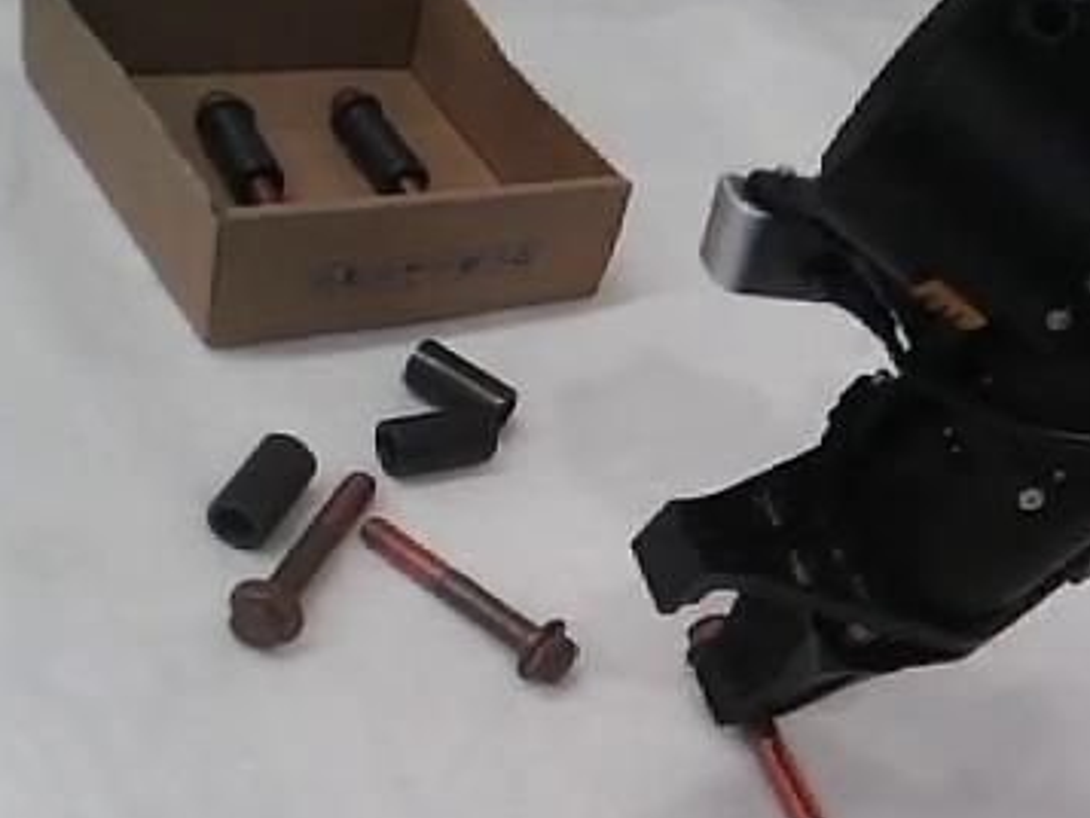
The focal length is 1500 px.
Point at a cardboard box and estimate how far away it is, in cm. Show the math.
Pixel: (514, 224)
Endpoints: (80, 154), (596, 154)
Apparent size = 596 − 80 = 516 px
Actual size ≈ 16.5 cm
Distance = focal length × actual size ÷ apparent size = 1500 × 16.5 ÷ 516 = 48.0 cm
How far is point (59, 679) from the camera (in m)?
0.376
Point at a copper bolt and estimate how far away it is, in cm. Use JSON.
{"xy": [786, 773], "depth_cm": 43.4}
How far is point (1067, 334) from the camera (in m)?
0.305
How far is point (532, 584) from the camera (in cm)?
45.9
